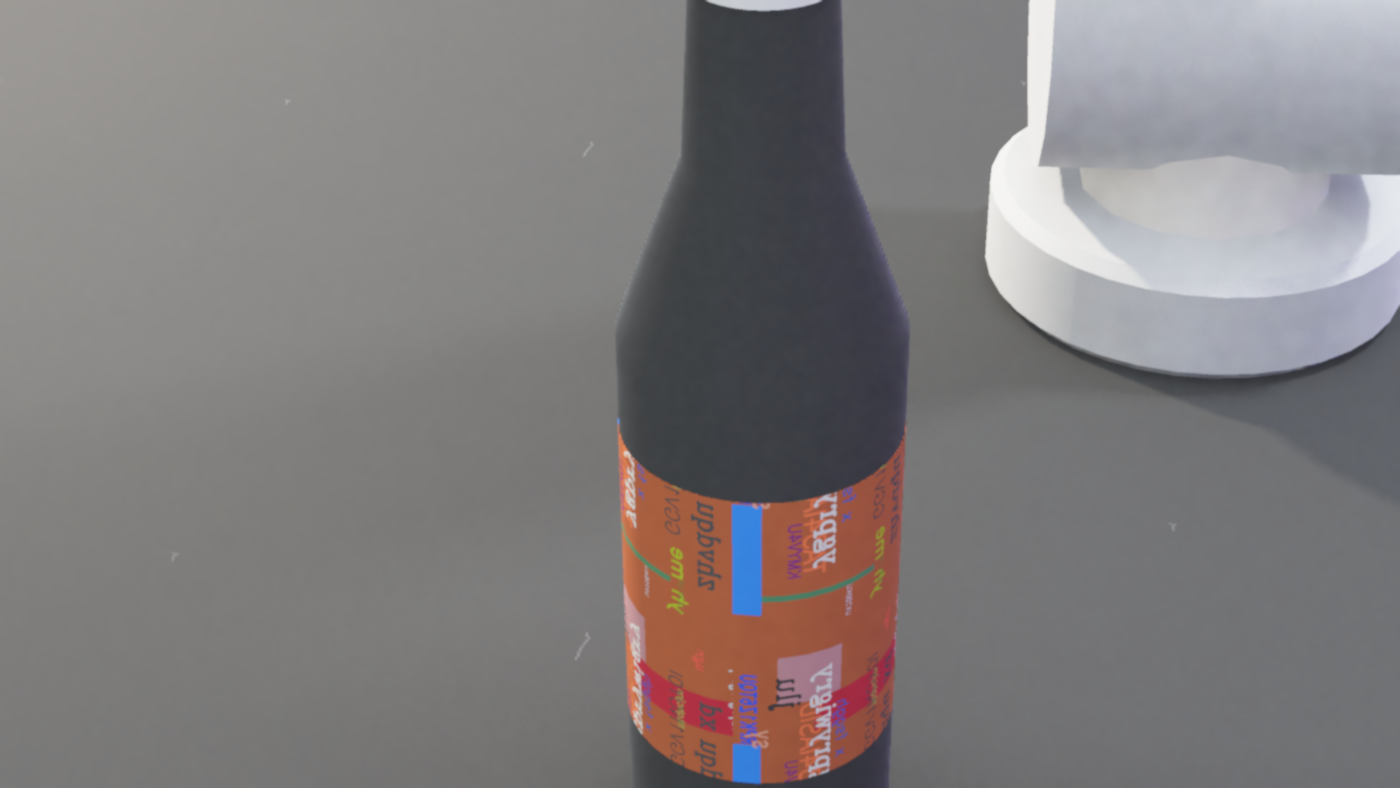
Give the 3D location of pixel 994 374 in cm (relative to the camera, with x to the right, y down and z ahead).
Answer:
(8.9, -0.6, 70.7)

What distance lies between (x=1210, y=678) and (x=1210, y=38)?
0.610ft

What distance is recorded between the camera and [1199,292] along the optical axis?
0.685 metres

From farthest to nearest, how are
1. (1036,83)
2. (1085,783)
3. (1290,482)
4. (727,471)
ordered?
1. (1036,83)
2. (1290,482)
3. (1085,783)
4. (727,471)

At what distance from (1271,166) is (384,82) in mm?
346

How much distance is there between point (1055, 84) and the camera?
66.7cm

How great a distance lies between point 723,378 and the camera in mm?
448

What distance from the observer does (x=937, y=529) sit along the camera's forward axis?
0.643m

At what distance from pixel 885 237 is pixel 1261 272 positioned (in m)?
0.138

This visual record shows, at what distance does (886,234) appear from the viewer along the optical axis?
77.9 centimetres

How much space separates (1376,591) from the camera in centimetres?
61.9

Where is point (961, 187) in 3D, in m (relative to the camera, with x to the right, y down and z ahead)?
(0.090, -0.071, 0.805)

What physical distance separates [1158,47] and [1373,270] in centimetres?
10.1

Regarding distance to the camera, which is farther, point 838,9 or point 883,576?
point 883,576

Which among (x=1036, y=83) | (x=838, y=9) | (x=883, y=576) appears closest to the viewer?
(x=838, y=9)

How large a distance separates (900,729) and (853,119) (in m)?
0.328

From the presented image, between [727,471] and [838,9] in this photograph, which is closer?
[838,9]

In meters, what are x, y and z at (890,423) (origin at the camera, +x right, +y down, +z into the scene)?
(0.038, 0.006, 0.467)

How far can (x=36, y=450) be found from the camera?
67.9 cm

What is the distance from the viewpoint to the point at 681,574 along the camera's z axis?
477 mm

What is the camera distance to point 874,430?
1.518 ft

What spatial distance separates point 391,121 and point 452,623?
292 millimetres
